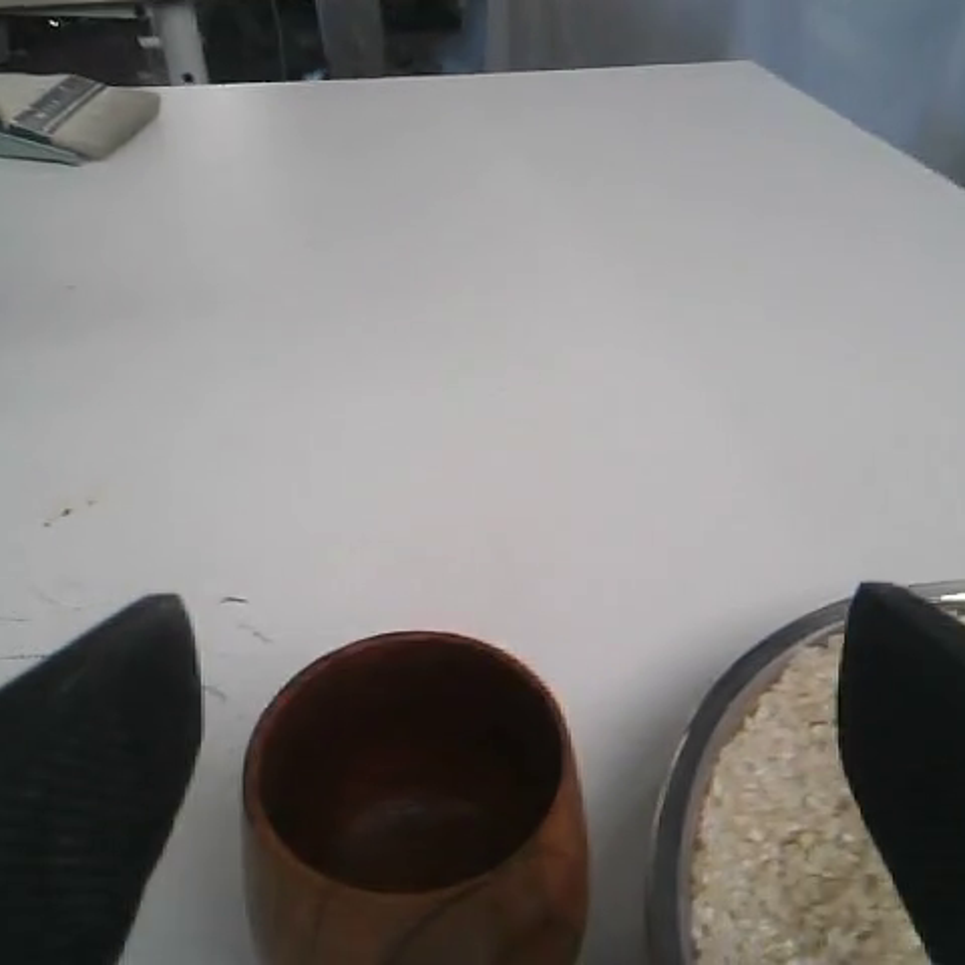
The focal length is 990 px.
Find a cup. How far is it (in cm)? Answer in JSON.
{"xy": [415, 829], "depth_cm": 25.6}
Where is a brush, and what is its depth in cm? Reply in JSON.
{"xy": [79, 115], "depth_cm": 72.6}
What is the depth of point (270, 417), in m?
0.445
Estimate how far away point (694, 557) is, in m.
0.371
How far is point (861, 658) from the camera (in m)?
0.109
